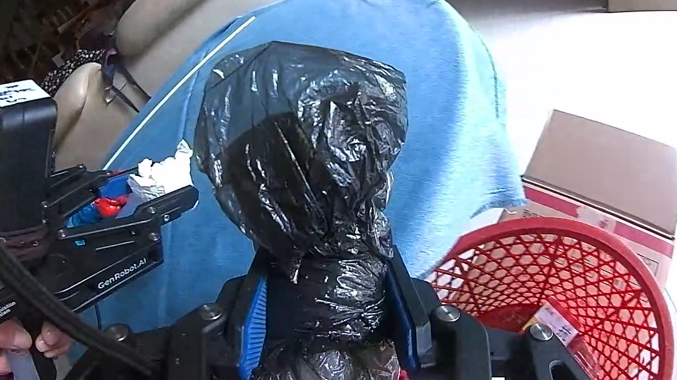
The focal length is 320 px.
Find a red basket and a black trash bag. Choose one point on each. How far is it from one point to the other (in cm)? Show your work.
Red basket: at (556, 246), depth ≈ 20.0 cm
Black trash bag: at (299, 135), depth ≈ 8.5 cm
Gap in the image plane ≈ 20.3 cm
Depth gap = 20.0 - 8.5 = 11.5 cm
Straight-line distance = sqrt(gap in the image plane^2 + depth gap^2) = sqrt(20.3^2 + 11.5^2) = 23.3 cm
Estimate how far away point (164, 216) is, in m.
0.194
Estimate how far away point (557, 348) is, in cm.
5.5
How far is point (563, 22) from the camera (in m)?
1.034
